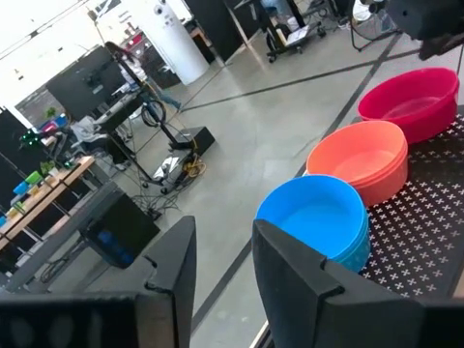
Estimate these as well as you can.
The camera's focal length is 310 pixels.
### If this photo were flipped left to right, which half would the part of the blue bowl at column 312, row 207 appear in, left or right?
Left.

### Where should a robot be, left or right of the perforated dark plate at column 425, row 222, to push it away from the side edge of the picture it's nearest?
Right.

